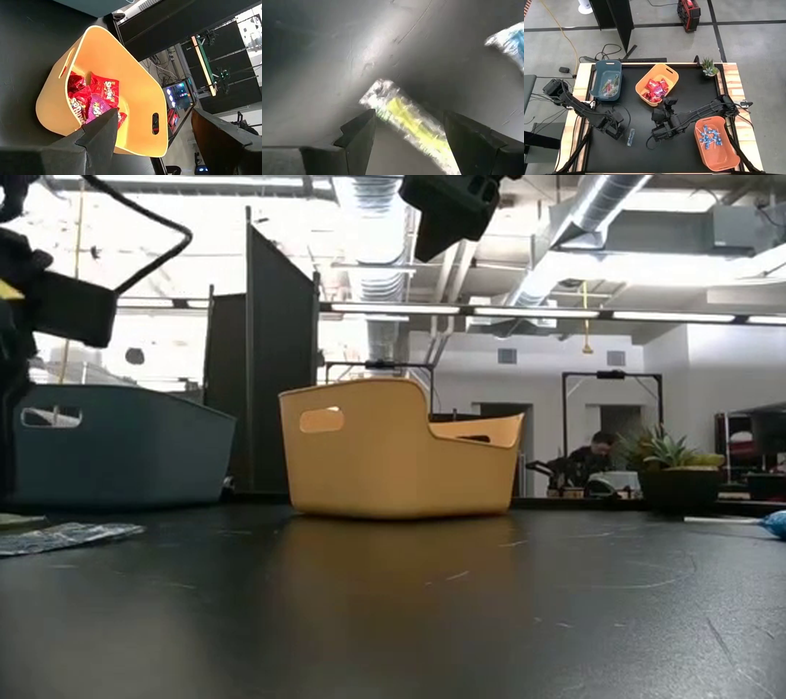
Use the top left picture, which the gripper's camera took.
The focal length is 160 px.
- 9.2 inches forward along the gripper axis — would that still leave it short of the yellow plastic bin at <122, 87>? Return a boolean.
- true
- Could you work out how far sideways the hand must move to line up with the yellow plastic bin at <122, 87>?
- left by 2.2 inches
